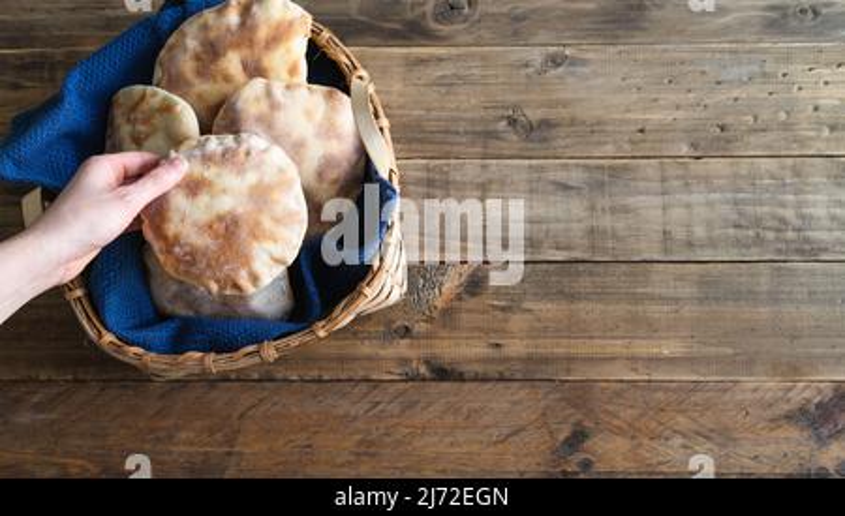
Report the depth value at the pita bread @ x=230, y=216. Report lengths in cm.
Estimated at 131 centimetres.
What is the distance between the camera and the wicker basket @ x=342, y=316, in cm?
I'd estimate 134 centimetres.
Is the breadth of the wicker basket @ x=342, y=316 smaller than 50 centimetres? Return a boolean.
True
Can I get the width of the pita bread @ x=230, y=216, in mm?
About 152 millimetres, judging by the image.
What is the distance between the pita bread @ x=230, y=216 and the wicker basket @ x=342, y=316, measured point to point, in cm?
approx 14 centimetres
